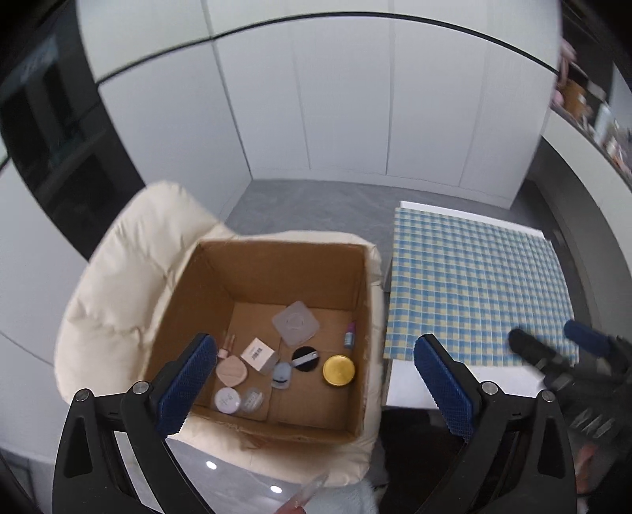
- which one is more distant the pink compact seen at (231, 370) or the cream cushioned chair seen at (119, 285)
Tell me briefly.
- The pink compact is the more distant one.
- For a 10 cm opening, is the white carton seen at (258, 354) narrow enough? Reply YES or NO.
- YES
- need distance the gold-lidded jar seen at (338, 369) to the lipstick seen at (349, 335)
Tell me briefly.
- About 10 cm apart.
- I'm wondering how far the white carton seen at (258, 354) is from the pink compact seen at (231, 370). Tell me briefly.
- approx 8 cm
